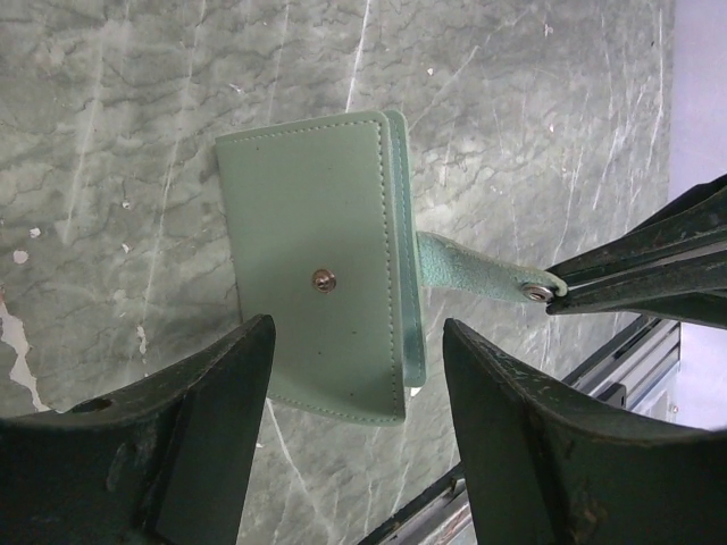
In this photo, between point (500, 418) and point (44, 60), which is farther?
point (44, 60)

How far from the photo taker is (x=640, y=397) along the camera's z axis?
0.511 m

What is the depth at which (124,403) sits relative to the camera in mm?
77

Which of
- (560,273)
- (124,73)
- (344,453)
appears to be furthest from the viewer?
(344,453)

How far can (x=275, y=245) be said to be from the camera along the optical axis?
16.4 centimetres

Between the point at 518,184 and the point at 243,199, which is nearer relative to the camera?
the point at 243,199

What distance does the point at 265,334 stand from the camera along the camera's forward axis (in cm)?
13.7

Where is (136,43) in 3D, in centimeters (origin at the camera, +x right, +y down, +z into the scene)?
(-7.9, -8.2, 15.5)

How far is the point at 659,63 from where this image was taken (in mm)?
446

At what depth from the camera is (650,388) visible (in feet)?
1.731

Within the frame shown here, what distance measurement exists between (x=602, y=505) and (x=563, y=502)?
0.011 meters

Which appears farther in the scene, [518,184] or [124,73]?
[518,184]

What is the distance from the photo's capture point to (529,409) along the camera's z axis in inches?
3.11

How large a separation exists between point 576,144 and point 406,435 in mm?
265

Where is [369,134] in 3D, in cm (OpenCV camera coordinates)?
(0.2, -4.2, 13.3)

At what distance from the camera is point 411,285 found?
0.144m

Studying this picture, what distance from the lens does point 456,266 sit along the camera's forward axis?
0.142 metres

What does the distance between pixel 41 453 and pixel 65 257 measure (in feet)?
0.401

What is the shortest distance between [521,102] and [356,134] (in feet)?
0.708

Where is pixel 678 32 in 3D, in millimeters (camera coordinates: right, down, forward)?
(337, -259, 469)

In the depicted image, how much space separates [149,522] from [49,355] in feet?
0.352

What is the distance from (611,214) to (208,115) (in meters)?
0.379

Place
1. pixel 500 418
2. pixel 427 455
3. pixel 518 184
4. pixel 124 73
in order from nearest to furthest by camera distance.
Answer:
1. pixel 500 418
2. pixel 124 73
3. pixel 427 455
4. pixel 518 184
